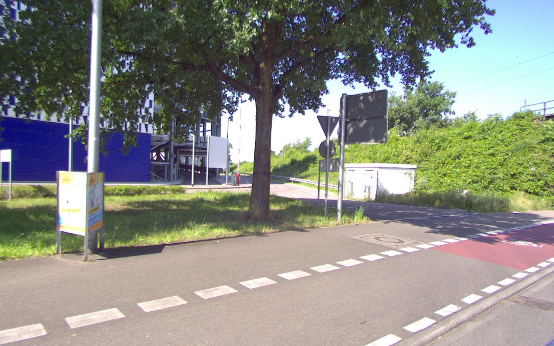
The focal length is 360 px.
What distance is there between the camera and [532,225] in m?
13.6

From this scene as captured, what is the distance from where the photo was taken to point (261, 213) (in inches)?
436

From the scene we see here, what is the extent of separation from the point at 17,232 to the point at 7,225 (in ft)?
3.91

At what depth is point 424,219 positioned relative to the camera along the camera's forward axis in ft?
42.4

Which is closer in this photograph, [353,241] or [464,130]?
[353,241]

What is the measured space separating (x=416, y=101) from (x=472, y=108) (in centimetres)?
1598

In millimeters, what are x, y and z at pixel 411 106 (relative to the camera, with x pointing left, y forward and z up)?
(-24693, 70328, 11780)

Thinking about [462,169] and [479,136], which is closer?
[462,169]

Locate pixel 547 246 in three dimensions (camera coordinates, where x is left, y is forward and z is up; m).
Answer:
(-6.56, 9.46, -1.73)

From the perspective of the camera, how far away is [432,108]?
242 feet

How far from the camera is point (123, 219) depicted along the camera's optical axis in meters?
10.5

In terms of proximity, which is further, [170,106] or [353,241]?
[170,106]

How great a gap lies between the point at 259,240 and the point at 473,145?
28.4m

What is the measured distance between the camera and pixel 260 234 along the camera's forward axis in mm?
7944

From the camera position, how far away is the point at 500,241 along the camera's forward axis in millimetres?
9436

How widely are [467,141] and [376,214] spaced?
22.0 metres

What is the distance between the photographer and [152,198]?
57.4 feet

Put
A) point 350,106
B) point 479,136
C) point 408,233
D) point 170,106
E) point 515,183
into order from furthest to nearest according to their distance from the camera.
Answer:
point 479,136, point 515,183, point 170,106, point 350,106, point 408,233

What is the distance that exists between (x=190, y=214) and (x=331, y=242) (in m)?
6.41

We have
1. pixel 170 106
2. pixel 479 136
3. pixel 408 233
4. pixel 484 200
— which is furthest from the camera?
pixel 479 136

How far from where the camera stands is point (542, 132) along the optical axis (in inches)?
1086

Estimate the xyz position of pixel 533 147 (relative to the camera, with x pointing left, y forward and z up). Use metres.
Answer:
(-16.99, 25.98, 1.58)

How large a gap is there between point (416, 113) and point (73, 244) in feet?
241
